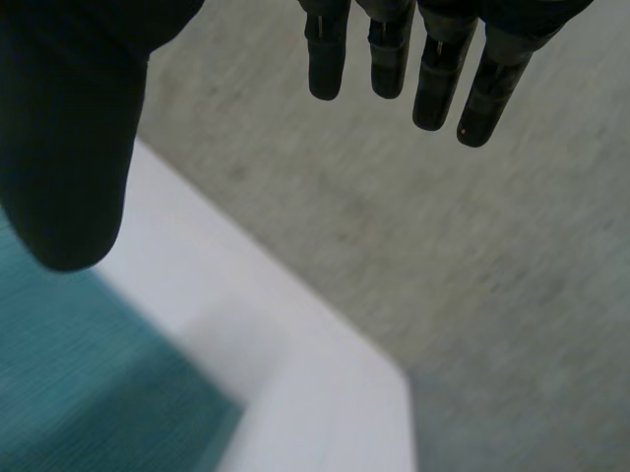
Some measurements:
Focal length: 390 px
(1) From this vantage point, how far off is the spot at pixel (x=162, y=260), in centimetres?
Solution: 48.8
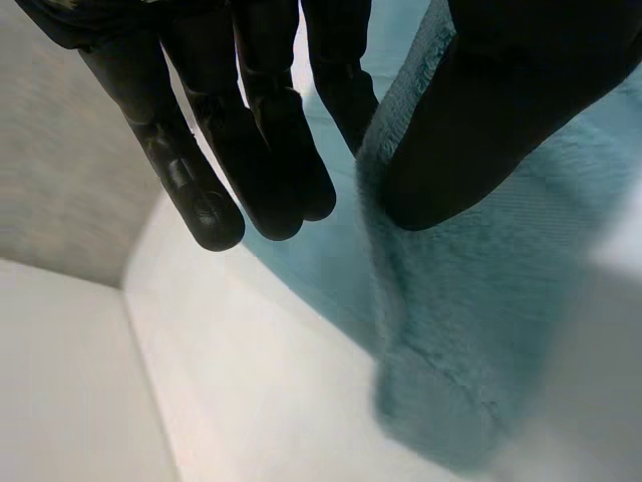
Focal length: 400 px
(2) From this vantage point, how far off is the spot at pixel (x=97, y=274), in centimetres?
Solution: 66.2
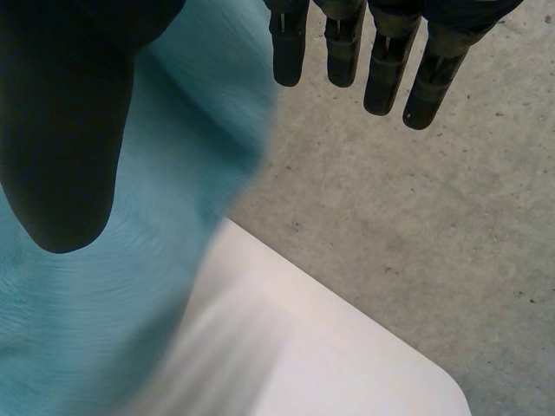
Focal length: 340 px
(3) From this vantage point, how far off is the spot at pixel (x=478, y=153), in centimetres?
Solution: 58.9
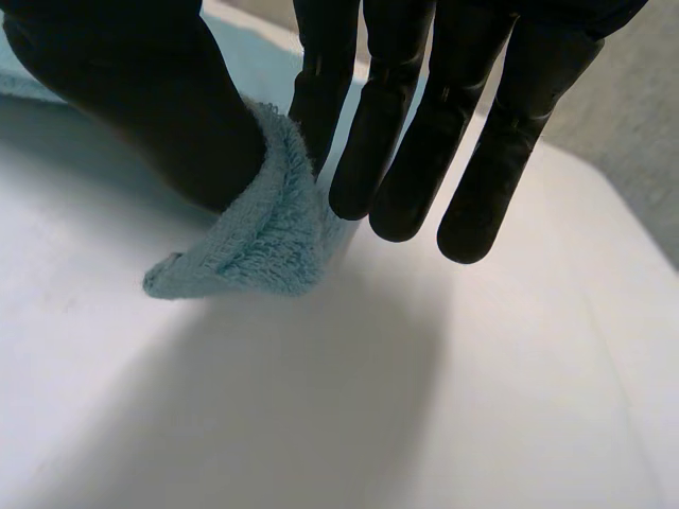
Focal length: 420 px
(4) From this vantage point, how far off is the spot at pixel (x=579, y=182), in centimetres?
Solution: 50.2
